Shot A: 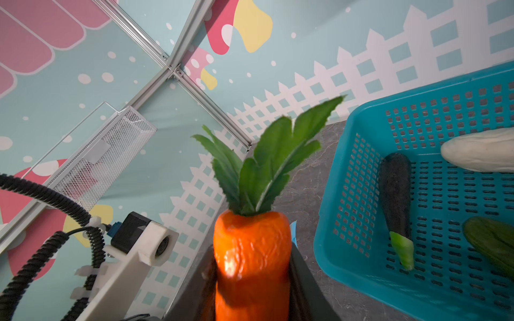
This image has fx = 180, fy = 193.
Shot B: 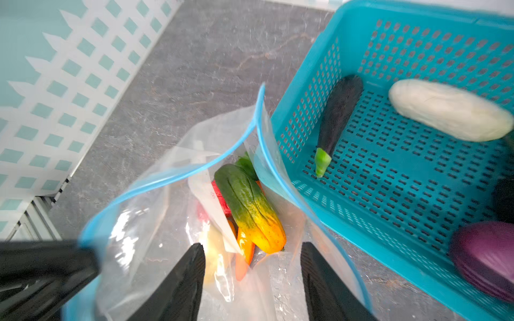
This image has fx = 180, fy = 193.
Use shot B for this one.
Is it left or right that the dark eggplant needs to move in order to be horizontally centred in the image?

left

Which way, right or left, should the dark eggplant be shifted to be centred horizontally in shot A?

left

